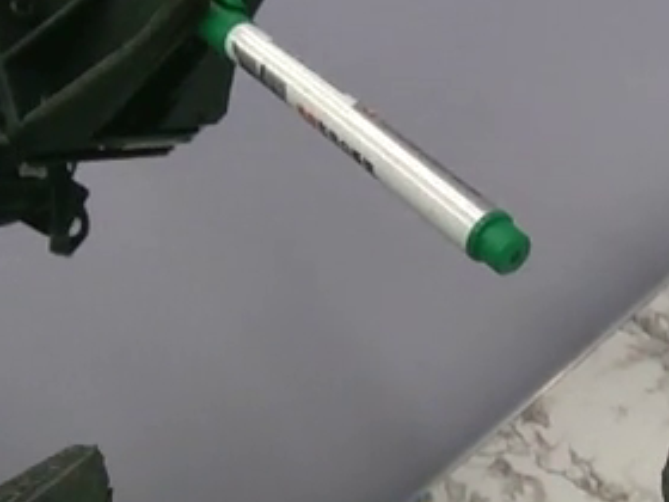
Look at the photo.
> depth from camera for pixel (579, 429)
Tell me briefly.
Pixel (579, 429) is at a depth of 28.3 inches.
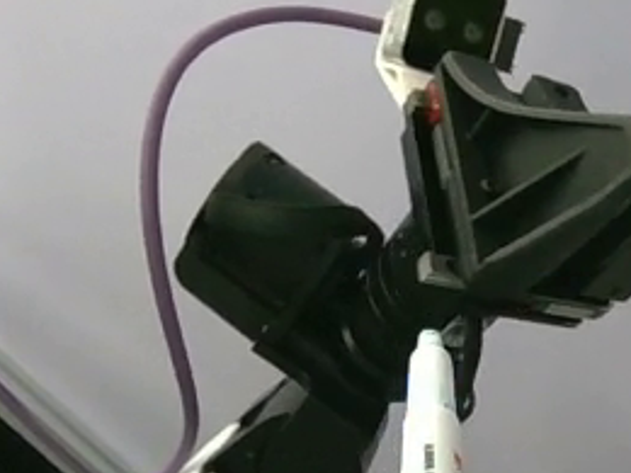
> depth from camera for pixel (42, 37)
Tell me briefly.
Pixel (42, 37) is at a depth of 29.7 inches.
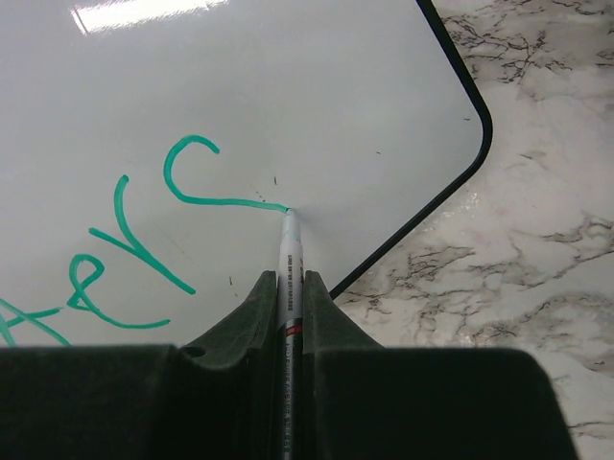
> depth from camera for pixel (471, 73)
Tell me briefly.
Pixel (471, 73) is at a depth of 9.1 inches.
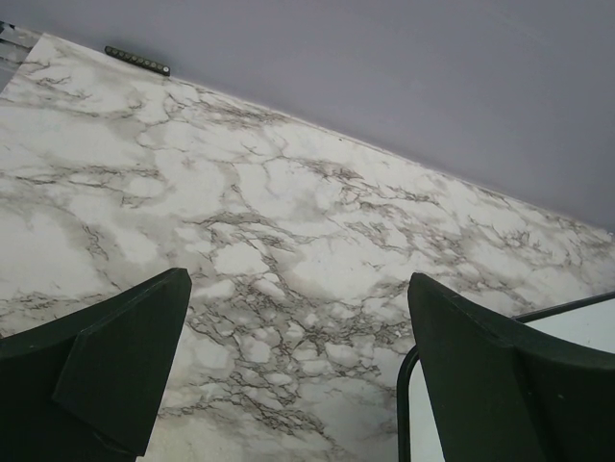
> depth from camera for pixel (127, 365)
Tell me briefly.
Pixel (127, 365) is at a depth of 3.9 inches.
